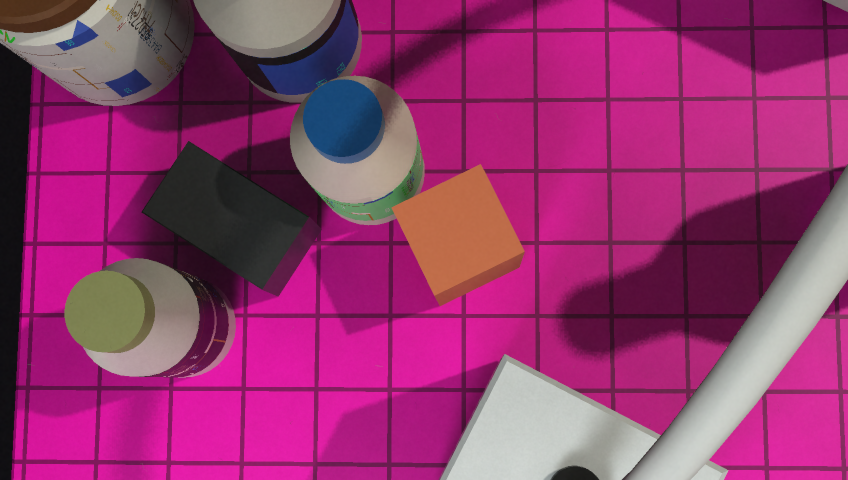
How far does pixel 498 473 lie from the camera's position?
401 mm

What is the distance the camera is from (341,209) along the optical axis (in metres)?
0.486

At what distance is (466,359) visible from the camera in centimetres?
51.4

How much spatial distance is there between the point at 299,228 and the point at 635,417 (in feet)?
0.572

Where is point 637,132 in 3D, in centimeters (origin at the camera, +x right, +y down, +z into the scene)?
(10.0, -5.0, 52.3)

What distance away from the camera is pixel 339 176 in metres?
0.440

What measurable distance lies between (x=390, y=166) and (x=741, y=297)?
0.181m

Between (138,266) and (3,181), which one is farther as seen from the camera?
(3,181)

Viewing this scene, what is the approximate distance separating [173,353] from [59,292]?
11.7 cm

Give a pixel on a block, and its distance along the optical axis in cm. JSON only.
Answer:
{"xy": [460, 235], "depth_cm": 45.8}

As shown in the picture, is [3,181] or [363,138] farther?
[3,181]

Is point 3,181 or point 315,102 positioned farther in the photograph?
point 3,181

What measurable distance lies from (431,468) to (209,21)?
0.220 meters

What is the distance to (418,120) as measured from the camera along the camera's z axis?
530 mm

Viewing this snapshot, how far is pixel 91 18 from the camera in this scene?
43.5 cm

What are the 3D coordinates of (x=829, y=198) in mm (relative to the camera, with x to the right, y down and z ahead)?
(74, -8, 203)

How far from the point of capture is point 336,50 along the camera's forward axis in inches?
19.27

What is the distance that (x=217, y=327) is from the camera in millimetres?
485
